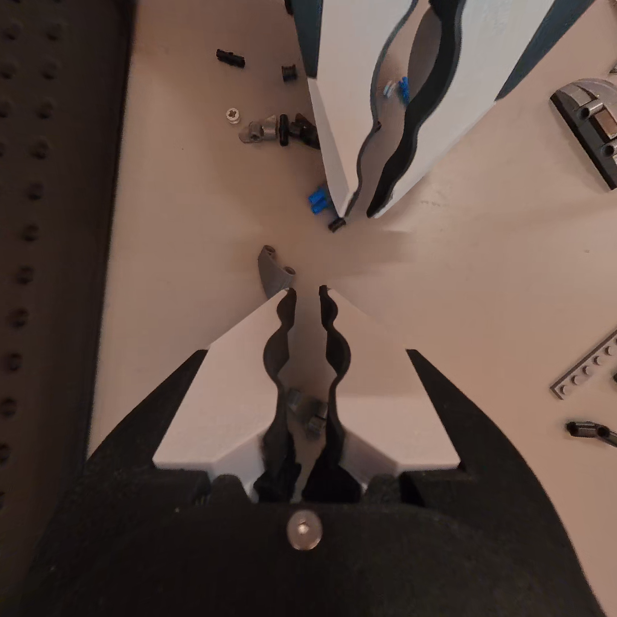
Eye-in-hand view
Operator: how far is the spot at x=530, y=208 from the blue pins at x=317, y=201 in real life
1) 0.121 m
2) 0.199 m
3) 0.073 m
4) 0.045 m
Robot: 1
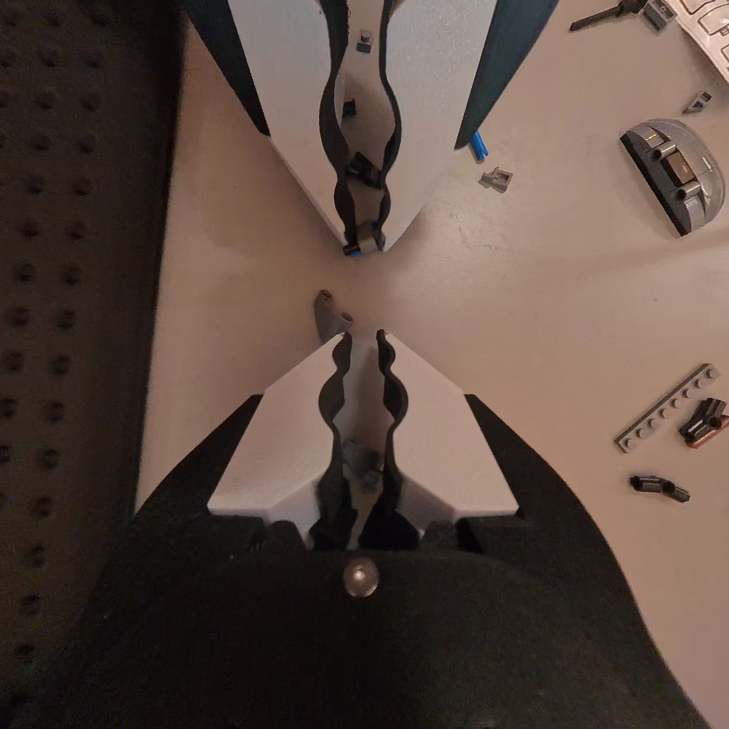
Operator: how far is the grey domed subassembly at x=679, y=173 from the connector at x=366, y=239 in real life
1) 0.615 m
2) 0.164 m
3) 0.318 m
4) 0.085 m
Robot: 2
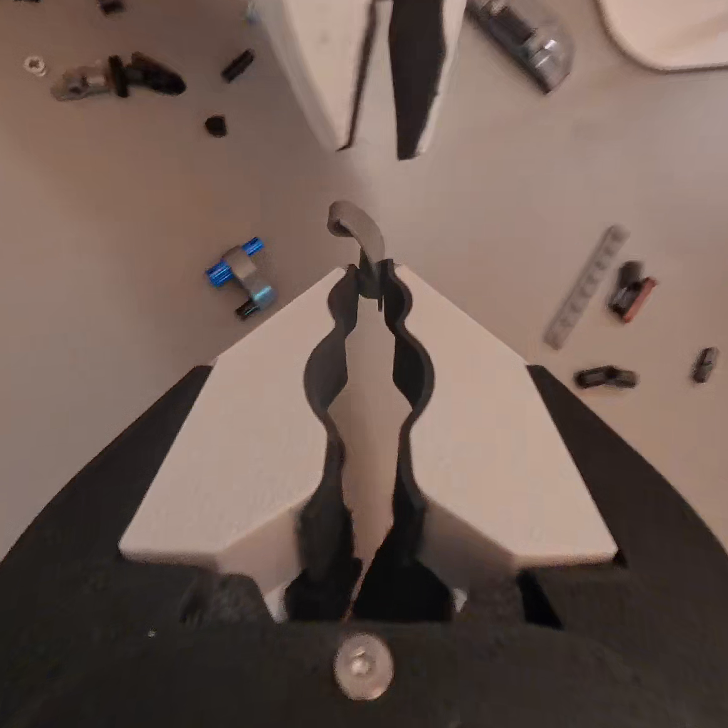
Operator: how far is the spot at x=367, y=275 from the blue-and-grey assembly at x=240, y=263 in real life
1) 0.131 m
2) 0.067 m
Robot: 2
